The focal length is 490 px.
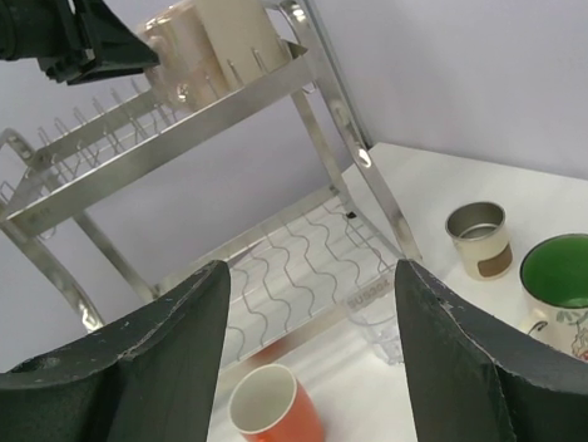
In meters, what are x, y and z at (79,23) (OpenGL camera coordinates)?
(-0.196, 0.181, -0.451)

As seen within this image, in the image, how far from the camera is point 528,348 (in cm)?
8.2

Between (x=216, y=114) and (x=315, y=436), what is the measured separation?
0.366 metres

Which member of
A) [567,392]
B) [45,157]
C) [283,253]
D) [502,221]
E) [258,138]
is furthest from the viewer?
[258,138]

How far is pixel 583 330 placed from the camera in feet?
1.485

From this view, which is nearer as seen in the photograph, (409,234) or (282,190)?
(409,234)

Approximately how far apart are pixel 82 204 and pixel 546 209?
0.618m

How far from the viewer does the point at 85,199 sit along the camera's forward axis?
506 mm

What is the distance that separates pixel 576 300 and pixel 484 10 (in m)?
0.410

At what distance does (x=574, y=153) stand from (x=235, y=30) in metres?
0.523

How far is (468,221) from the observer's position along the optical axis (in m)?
0.660

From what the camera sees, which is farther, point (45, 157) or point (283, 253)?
point (283, 253)

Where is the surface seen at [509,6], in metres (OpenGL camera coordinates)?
(0.290, 0.288, -0.631)

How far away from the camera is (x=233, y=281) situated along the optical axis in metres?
0.825

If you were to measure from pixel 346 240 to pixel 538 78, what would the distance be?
367mm

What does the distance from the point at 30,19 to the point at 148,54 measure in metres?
0.117

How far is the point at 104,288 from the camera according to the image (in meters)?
0.892

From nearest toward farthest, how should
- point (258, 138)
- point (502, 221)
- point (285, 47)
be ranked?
1. point (285, 47)
2. point (502, 221)
3. point (258, 138)

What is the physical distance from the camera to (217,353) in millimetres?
133

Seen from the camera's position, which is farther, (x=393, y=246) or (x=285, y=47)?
(x=393, y=246)

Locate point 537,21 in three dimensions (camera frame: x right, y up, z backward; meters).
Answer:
(0.320, 0.261, -0.615)

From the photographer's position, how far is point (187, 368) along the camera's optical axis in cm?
10.4

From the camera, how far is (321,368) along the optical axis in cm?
66.4
